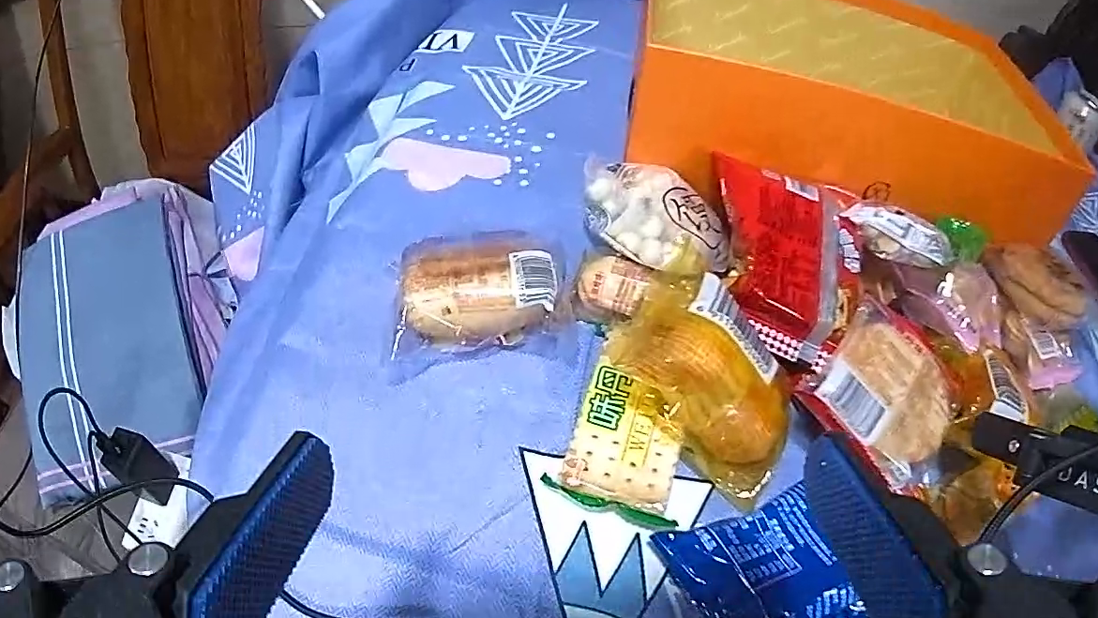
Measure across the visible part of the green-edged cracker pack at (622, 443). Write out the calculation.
True size ≈ 4.8 cm
Endpoints: (577, 424), (675, 467)
Apparent size = √((675 - 577)² + (467 - 424)²) = 107 px
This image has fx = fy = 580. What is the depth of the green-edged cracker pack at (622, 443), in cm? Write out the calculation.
Distance = focal length × true size / apparent size = 580 × 4.8 / 107 = 26.0 cm
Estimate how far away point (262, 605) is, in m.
0.073
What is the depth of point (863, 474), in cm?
9.0
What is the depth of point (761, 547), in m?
0.202
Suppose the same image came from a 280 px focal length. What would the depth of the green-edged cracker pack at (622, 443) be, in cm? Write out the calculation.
Distance = focal length × true size / apparent size = 280 × 4.8 / 107 = 12.6 cm
